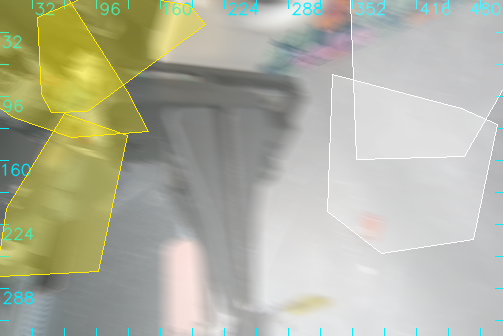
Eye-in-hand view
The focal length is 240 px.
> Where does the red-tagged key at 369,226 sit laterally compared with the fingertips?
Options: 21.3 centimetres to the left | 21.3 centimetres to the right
21.3 centimetres to the right
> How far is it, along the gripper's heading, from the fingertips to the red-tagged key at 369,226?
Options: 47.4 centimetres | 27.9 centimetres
27.9 centimetres
